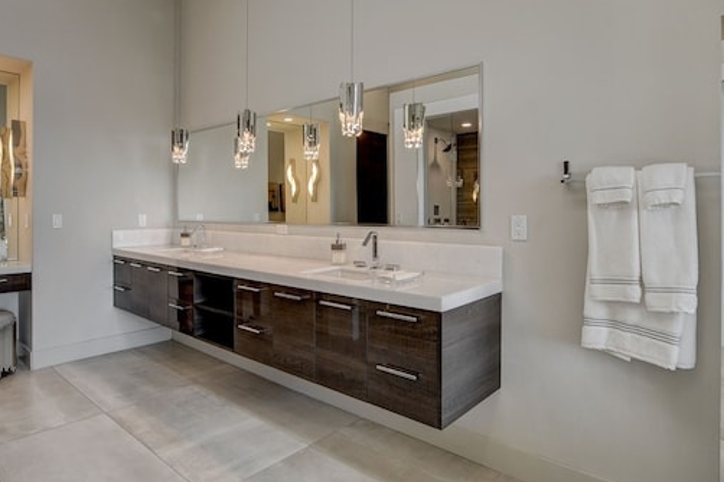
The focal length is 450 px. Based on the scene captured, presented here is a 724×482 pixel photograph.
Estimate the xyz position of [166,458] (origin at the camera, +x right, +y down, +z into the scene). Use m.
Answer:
(-1.01, 1.12, 2.32)

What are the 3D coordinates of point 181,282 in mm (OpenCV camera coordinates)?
(-1290, 290, 3130)

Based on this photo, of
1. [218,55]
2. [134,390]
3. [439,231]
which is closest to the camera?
[439,231]

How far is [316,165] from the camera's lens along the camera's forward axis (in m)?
3.09

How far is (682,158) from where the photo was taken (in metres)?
1.77

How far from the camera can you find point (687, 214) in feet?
5.64

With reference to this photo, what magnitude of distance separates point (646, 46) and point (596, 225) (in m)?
0.74

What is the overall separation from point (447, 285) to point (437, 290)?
0.17 metres

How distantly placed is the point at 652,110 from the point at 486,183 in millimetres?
747

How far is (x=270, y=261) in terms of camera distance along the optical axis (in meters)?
2.98

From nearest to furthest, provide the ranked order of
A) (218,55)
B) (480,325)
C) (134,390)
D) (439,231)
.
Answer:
(480,325) → (439,231) → (134,390) → (218,55)

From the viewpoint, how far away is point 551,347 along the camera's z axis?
7.00ft

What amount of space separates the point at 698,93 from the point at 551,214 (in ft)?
2.29

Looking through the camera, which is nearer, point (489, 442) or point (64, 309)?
point (489, 442)

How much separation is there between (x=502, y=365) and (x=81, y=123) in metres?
3.79

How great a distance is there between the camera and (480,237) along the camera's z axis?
2337 millimetres

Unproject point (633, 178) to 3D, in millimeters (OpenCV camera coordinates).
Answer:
(1059, -248, 1786)

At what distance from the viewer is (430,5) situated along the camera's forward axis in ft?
7.94

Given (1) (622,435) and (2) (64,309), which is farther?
(2) (64,309)

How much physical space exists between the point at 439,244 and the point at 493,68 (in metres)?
0.94

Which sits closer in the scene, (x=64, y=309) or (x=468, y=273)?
(x=468, y=273)

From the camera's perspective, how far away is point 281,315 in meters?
2.42

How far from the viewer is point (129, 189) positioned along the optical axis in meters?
4.05
